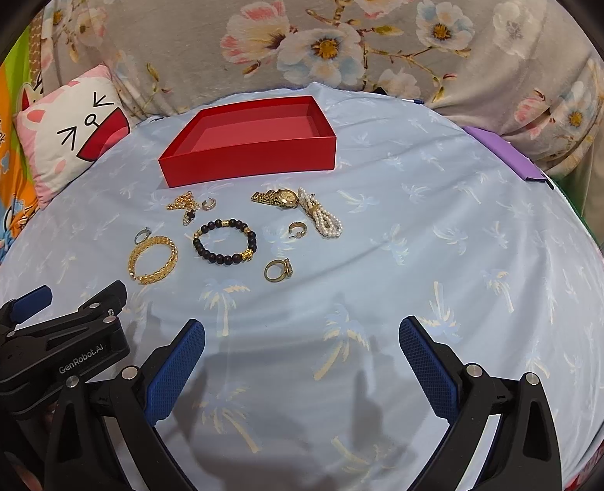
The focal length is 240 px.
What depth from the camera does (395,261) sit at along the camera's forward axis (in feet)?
0.668

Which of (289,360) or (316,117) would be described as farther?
(316,117)

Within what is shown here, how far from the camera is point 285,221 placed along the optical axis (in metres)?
0.245

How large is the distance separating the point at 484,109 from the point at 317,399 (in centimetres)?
77.4

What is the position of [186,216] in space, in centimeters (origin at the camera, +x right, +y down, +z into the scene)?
(-13.2, -3.4, 25.3)

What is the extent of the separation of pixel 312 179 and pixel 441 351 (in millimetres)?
259

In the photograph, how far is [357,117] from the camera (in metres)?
0.444

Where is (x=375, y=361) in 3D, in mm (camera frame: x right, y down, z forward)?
(50, 79, 145)

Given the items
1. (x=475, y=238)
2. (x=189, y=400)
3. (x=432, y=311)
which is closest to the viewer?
(x=189, y=400)

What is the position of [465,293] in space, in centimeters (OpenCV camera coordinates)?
(14.6, 4.2, 17.6)

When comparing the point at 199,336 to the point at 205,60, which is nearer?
the point at 199,336

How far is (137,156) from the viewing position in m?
0.407

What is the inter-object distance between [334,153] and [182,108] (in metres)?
0.564

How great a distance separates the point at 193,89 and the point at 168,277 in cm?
60.1

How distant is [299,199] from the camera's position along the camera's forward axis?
263 mm

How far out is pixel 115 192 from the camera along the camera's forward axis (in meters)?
0.313

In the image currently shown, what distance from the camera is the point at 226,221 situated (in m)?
0.239

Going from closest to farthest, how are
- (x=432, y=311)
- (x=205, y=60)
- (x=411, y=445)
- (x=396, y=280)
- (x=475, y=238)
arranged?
1. (x=411, y=445)
2. (x=432, y=311)
3. (x=396, y=280)
4. (x=475, y=238)
5. (x=205, y=60)

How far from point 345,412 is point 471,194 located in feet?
1.057

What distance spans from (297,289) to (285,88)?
591 millimetres

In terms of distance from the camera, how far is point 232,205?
266mm

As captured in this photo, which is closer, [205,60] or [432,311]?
[432,311]

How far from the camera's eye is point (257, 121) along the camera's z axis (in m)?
0.452
